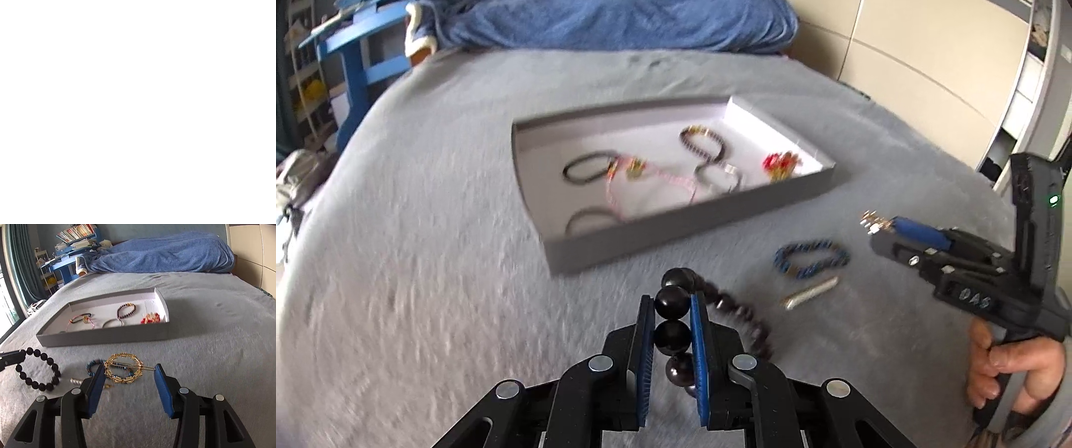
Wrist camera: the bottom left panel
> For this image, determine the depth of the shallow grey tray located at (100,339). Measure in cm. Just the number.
21.5
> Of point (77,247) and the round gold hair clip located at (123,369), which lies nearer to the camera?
round gold hair clip located at (123,369)
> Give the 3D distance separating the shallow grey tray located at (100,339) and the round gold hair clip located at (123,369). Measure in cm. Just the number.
7.5
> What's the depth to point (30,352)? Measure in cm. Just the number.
14.8
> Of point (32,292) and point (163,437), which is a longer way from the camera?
point (32,292)
